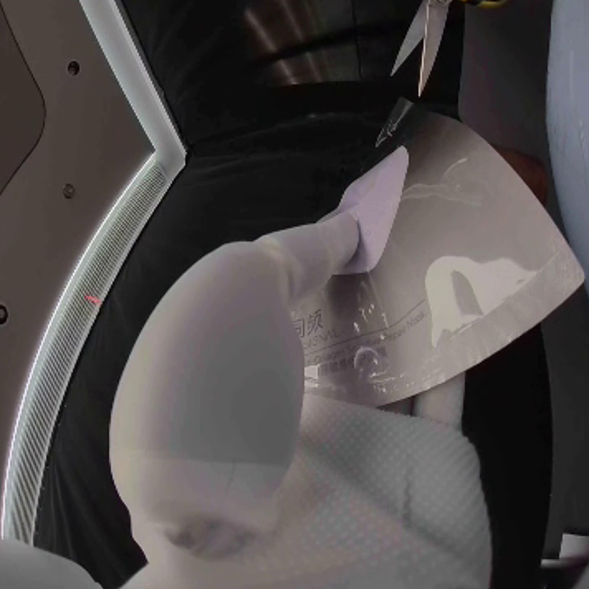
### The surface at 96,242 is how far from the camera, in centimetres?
82.3 cm.

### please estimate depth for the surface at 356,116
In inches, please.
I'd say 37.8 in.

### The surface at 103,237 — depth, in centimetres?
The depth is 85.1 cm.

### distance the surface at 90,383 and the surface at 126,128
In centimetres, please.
Straight line: 100.6 cm.

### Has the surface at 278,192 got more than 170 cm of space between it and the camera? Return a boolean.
false

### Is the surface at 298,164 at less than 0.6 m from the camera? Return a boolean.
false

